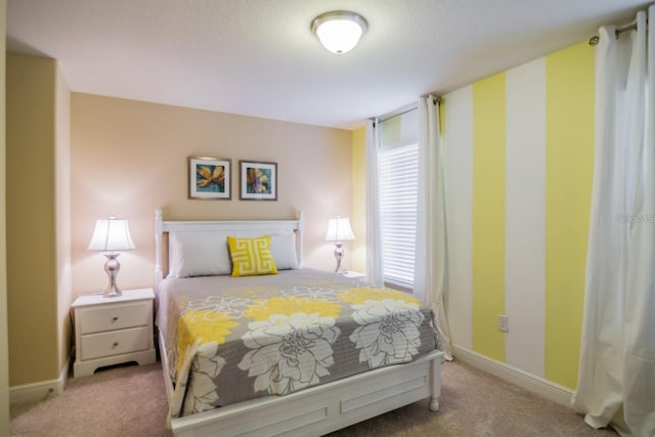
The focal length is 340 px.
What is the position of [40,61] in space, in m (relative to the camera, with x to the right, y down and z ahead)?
(-2.00, -1.09, 2.39)

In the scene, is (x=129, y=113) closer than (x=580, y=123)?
No

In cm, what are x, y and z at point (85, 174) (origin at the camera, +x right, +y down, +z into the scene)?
(-216, -39, 306)

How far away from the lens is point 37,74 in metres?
2.38

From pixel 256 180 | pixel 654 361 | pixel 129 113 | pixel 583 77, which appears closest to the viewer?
pixel 654 361

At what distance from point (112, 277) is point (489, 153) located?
3327 millimetres

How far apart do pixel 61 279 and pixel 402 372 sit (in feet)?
8.44

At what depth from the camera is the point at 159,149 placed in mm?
3369

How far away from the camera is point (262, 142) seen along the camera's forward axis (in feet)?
12.7

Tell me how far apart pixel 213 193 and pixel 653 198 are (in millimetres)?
3452

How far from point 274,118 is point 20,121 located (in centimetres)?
222

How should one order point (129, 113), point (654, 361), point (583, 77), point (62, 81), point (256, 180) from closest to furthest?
point (654, 361) → point (583, 77) → point (62, 81) → point (129, 113) → point (256, 180)

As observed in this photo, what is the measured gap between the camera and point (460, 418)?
84.0 inches

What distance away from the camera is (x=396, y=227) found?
3826 millimetres

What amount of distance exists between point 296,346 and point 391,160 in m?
2.68

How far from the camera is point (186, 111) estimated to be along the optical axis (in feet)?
11.4

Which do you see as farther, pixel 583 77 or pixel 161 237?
pixel 161 237

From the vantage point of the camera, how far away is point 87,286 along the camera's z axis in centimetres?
306

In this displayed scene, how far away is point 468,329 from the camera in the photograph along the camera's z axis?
2963 millimetres

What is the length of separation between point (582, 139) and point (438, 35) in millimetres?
1155

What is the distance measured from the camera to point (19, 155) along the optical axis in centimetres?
232

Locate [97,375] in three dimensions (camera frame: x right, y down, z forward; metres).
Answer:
(-1.83, 1.24, 2.72)
